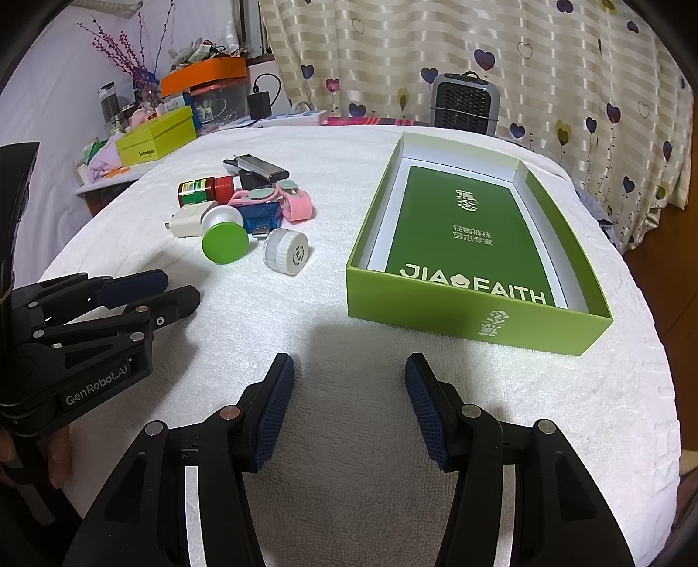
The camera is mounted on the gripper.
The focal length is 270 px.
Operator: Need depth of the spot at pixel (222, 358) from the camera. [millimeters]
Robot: 128 millimeters
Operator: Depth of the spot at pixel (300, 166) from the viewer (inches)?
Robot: 11.3 inches
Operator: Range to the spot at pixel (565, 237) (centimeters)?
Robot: 14.7 centimeters
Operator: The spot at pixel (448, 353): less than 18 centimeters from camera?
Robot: yep
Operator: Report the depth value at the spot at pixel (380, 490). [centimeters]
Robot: 8.4 centimeters
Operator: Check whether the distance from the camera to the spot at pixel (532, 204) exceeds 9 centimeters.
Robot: yep
